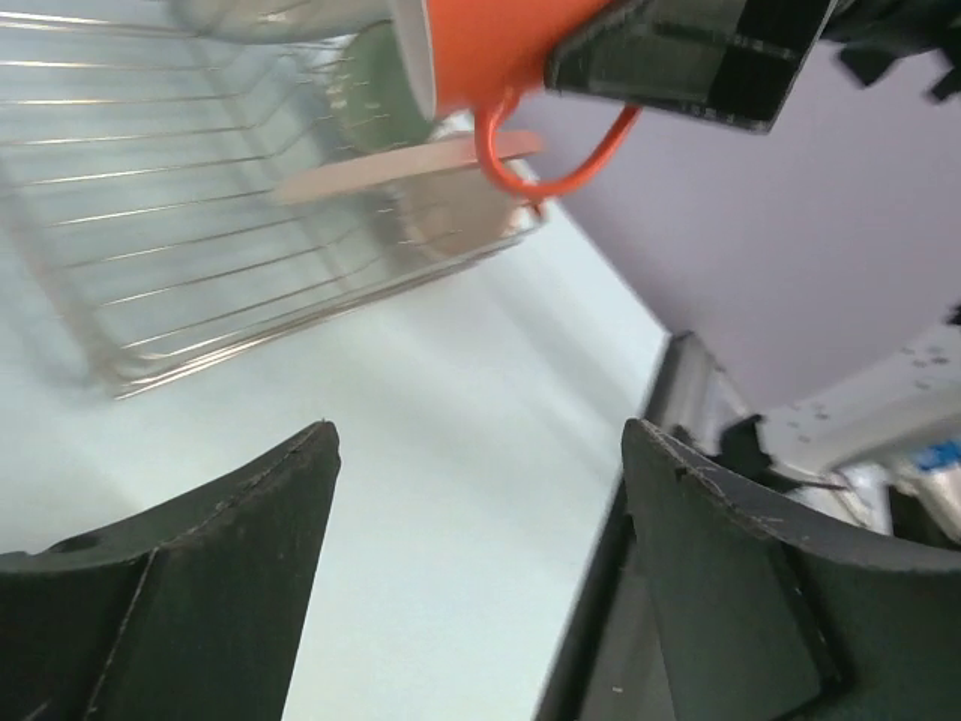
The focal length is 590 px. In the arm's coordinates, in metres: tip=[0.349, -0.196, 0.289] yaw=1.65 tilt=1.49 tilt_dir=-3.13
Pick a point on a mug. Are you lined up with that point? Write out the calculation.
Mug: pixel (481, 53)
Spot straight below the gripper: (191, 612)
Offset right in the image ≈ -0.021 m, ignoring height (the point only appears right of the landing spot because of the viewpoint)
Offset up in the image ≈ 0.110 m
Image right, in the arm's axes = (cos(yaw), sin(yaw)) = (cos(1.65), sin(1.65)) = (-0.079, 0.997)
Image up, in the arm's axes = (-sin(yaw), cos(yaw)) = (-0.997, -0.079)
Move = offset right × image right + offset up × image up = -0.021 × (-0.079, 0.997) + 0.110 × (-0.997, -0.079) = (-0.108, -0.030) m
Goal = tip + move = (0.349, -0.196) + (-0.108, -0.030) = (0.241, -0.226) m
Distance to move = √((-0.108)² + (-0.030)²) = 0.112 m
Lined up (within 0.02 m)? 0.112 ≥ 0.02, so no
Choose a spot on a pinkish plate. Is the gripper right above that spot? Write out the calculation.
Pinkish plate: pixel (407, 165)
Spot straight below the gripper: (191, 612)
Offset right in the image ≈ 0.025 m
Offset up in the image ≈ 0.236 m
Image right, in the arm's axes = (cos(yaw), sin(yaw)) = (cos(1.65), sin(1.65)) = (-0.079, 0.997)
Image up, in the arm's axes = (-sin(yaw), cos(yaw)) = (-0.997, -0.079)
Move = offset right × image right + offset up × image up = 0.025 × (-0.079, 0.997) + 0.236 × (-0.997, -0.079) = (-0.237, 0.006) m
Goal = tip + move = (0.349, -0.196) + (-0.237, 0.006) = (0.112, -0.190) m
Distance to move = √((-0.237)² + 0.006²) = 0.237 m
Lined up (within 0.02 m)? 0.237 ≥ 0.02, so no
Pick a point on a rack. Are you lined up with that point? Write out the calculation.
Rack: pixel (195, 196)
Spot straight below the gripper: (191, 612)
Offset right in the image ≈ -0.074 m
Offset up in the image ≈ 0.296 m
Image right, in the arm's axes = (cos(yaw), sin(yaw)) = (cos(1.65), sin(1.65)) = (-0.079, 0.997)
Image up, in the arm's axes = (-sin(yaw), cos(yaw)) = (-0.997, -0.079)
Move = offset right × image right + offset up × image up = -0.074 × (-0.079, 0.997) + 0.296 × (-0.997, -0.079) = (-0.289, -0.097) m
Goal = tip + move = (0.349, -0.196) + (-0.289, -0.097) = (0.060, -0.293) m
Distance to move = √((-0.289)² + (-0.097)²) = 0.305 m
Lined up (within 0.02 m)? 0.305 ≥ 0.02, so no
